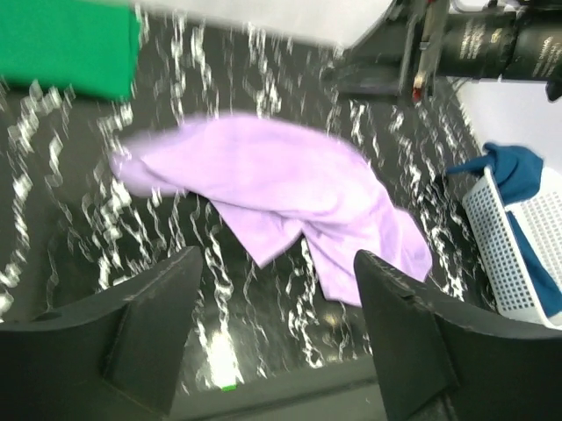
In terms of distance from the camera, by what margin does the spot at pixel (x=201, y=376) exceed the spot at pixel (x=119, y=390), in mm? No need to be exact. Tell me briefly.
My estimate is 385 mm.

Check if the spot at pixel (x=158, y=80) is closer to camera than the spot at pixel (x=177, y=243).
no

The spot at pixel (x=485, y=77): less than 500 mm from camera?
yes

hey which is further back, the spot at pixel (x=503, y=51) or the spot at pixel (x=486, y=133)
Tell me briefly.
The farther one is the spot at pixel (x=486, y=133).

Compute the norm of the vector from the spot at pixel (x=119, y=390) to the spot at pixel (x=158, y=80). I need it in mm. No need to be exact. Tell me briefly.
Roughly 642 mm.

